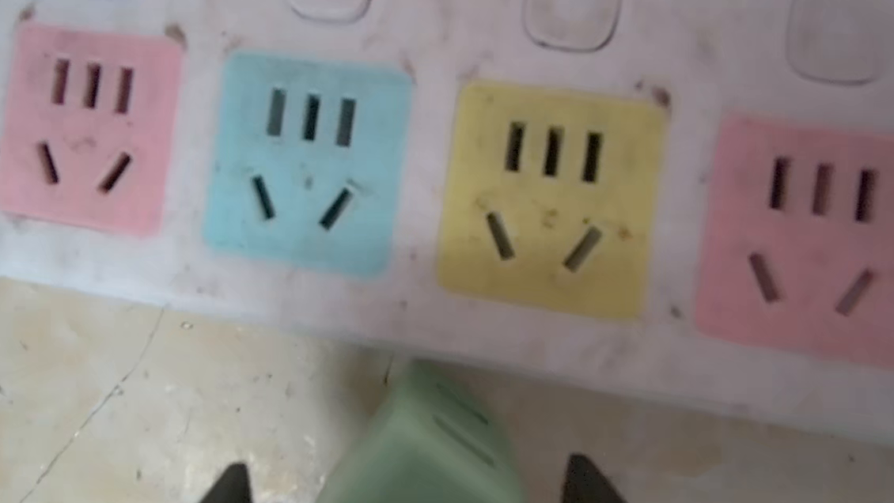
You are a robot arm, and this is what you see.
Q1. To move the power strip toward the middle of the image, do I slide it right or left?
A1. left

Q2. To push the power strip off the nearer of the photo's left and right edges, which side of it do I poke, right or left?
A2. left

